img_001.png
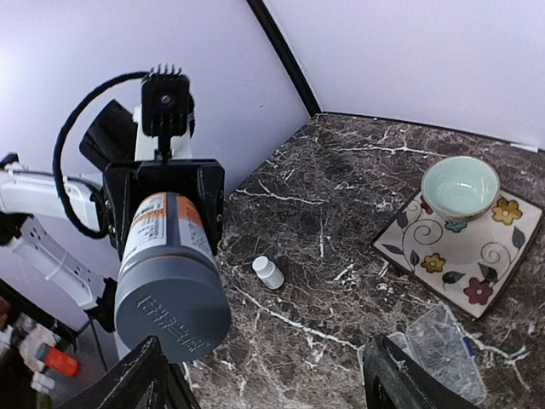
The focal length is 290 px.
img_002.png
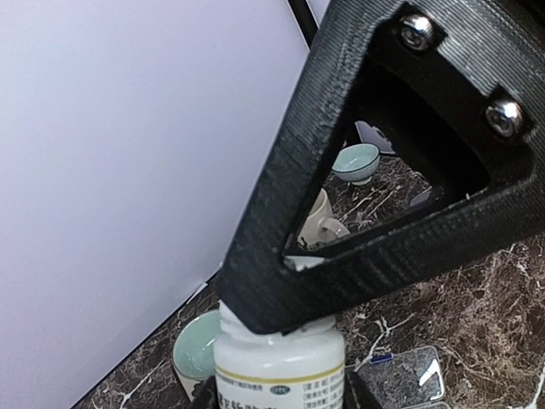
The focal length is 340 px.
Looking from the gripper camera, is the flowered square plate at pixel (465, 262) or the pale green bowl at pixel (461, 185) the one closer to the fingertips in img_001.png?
the flowered square plate

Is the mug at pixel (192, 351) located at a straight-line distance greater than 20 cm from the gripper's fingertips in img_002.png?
yep

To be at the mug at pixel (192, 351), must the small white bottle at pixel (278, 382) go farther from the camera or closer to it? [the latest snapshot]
farther

